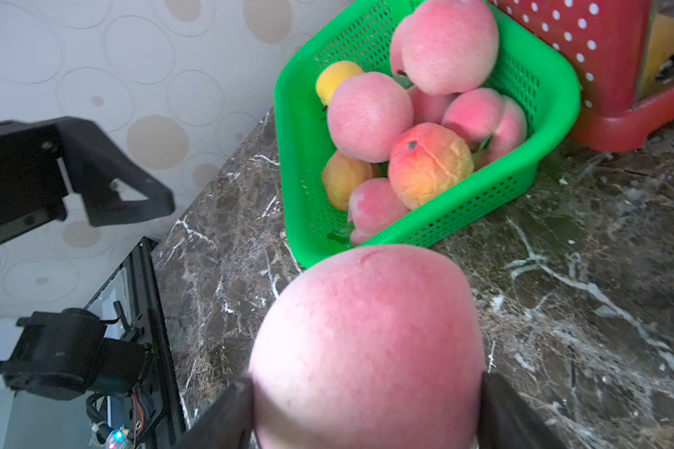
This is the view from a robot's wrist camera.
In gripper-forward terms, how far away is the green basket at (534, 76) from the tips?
~21.5 centimeters
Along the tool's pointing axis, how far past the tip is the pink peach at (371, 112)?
~22.2 centimeters
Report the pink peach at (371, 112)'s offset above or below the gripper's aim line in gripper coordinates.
up: 3.6 centimeters
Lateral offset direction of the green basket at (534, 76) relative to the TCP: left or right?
right
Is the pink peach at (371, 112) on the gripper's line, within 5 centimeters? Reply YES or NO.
YES
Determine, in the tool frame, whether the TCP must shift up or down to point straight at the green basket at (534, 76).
up
